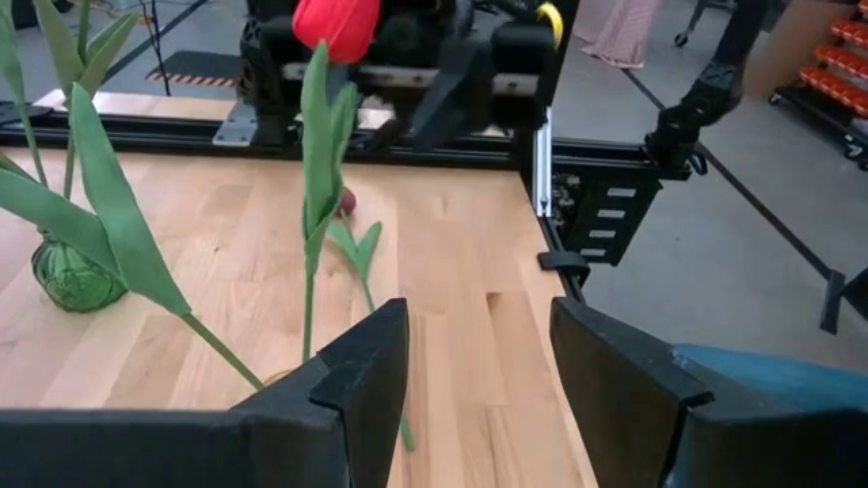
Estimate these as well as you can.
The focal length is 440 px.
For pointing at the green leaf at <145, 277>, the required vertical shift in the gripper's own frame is down.
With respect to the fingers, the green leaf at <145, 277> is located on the left.
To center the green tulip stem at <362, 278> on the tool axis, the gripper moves 91 mm to the left and 135 mm down.
